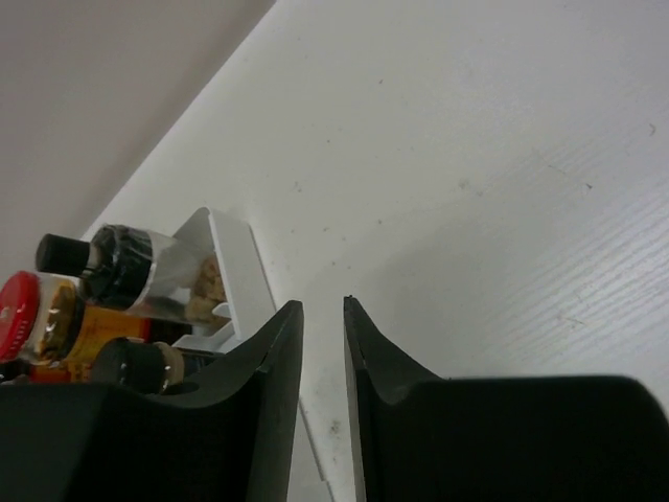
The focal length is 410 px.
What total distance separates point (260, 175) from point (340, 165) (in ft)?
0.310

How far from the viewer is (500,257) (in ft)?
0.743

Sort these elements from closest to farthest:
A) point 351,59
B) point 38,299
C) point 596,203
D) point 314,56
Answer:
point 596,203
point 38,299
point 351,59
point 314,56

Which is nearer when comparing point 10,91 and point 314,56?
point 314,56

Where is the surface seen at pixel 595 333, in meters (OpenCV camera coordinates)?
(0.121, 0.037, 0.190)

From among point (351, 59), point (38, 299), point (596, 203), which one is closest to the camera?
point (596, 203)

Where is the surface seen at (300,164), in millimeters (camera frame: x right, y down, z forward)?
(-30, -76, 350)

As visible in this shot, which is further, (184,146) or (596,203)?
(184,146)

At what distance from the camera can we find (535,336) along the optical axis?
20.5 centimetres

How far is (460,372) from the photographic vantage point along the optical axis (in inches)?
8.75

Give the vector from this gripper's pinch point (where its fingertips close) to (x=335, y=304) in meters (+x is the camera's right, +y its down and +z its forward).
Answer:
(0.004, 0.016, 0.138)

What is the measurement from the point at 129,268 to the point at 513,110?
262mm

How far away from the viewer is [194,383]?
79 mm

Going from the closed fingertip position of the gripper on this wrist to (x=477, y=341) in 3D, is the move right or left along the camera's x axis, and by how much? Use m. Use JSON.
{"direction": "right", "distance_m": 0.081}

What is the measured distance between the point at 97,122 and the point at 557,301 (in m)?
0.547

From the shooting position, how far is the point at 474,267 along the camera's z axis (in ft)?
0.767

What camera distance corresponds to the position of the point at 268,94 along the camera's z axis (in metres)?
0.411

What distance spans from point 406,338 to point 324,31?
0.972ft

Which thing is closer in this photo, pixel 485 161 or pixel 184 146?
pixel 485 161

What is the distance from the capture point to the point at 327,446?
0.259 metres

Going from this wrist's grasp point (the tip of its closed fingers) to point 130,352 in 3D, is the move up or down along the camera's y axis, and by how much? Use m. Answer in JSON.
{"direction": "down", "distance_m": 0.036}

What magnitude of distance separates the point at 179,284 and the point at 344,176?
0.146 m

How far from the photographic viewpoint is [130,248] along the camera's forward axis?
27.2cm

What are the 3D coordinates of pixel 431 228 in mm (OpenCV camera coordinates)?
(59, -16, 257)

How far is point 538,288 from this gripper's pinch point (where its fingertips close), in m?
0.125

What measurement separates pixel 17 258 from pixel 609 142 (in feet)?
2.565

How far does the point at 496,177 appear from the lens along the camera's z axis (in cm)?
24.1
